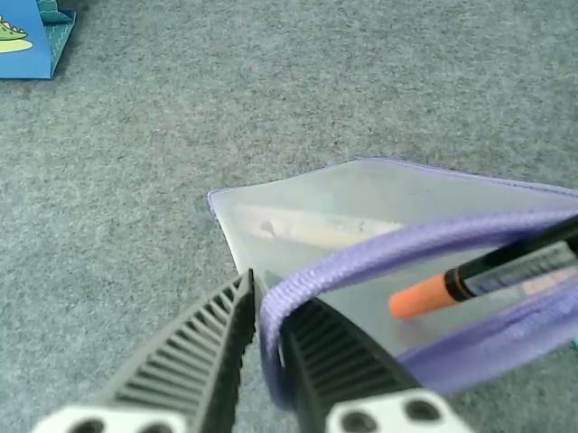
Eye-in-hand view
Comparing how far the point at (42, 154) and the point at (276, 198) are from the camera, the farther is the point at (42, 154).
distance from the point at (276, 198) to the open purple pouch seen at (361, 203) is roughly 0.06 meters
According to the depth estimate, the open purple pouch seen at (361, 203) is 0.28 meters from the camera.
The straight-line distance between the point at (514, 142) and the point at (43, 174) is 0.37 meters.
